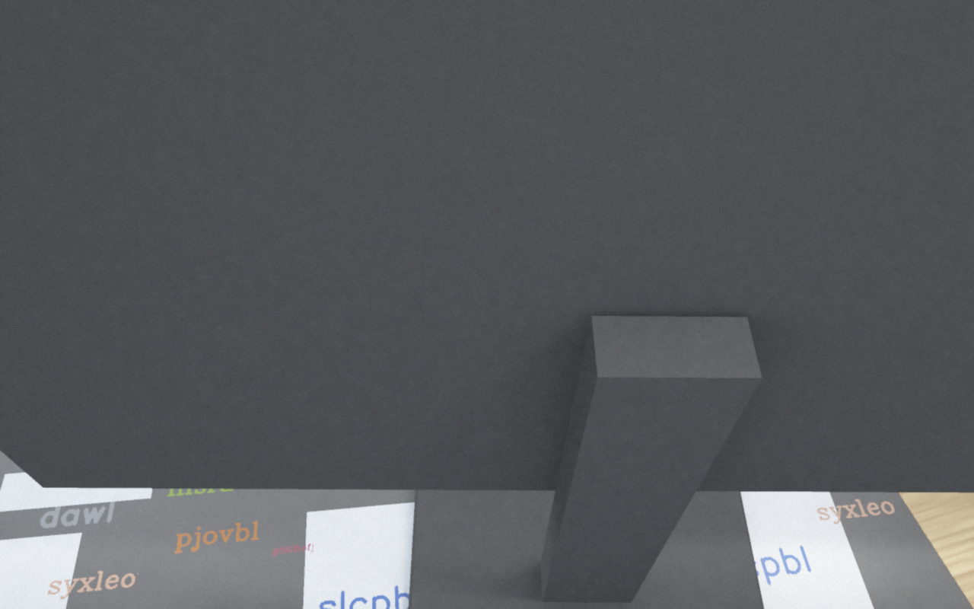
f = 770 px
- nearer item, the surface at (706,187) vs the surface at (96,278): The surface at (706,187).
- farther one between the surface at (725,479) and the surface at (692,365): The surface at (725,479).
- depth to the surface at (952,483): 39.2 centimeters.
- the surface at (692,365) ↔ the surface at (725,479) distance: 15.5 centimeters.
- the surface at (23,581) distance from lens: 48.8 centimeters.
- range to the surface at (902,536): 51.1 centimeters.
